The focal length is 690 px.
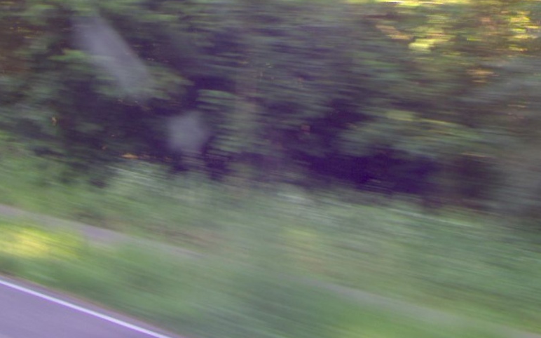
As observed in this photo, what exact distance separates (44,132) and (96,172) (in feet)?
6.78

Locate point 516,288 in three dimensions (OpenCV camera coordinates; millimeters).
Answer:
(2896, 1346, 8209)

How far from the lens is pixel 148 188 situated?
40.7 feet

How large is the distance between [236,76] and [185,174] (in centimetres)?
222

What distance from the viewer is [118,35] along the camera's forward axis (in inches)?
506

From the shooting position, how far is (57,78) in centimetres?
1342

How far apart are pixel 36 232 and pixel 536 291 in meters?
5.79

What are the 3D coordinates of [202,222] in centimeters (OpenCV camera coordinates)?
(-103, 78, 1063)

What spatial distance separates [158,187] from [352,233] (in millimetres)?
3726

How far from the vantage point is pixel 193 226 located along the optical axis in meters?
10.6

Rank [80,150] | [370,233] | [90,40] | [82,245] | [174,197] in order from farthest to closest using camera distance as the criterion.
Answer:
[80,150], [90,40], [174,197], [370,233], [82,245]

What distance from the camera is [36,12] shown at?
11798 mm

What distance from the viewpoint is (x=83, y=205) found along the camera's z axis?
11353 mm

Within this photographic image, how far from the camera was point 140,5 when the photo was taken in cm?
1232

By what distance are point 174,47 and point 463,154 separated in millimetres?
5975

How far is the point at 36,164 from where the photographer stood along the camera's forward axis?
14241mm

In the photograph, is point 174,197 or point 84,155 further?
point 84,155

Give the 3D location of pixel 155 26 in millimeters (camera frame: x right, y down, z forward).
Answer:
(-2140, -2541, 12763)

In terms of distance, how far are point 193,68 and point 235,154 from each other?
8.35ft

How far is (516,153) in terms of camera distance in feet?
34.5

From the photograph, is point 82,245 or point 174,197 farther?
point 174,197

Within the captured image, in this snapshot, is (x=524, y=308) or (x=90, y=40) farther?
(x=90, y=40)

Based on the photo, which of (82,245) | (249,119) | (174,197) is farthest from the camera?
(249,119)
